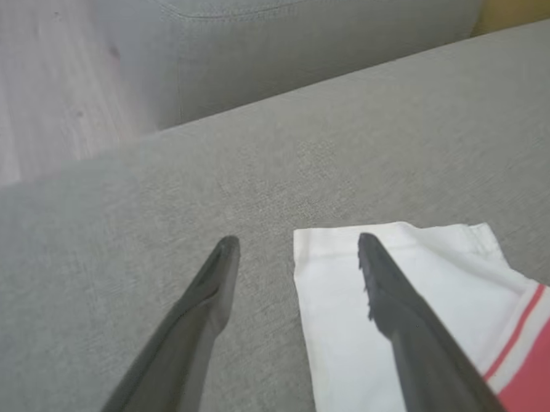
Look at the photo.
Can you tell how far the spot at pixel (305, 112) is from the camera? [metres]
About 0.232 m.
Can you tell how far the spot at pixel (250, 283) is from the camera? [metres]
About 0.159 m.
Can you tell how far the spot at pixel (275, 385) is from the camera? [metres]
About 0.136 m.
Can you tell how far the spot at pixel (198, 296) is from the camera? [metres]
About 0.077 m.
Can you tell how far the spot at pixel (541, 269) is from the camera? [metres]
About 0.166 m.
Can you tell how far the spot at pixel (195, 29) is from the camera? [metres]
About 0.324 m.
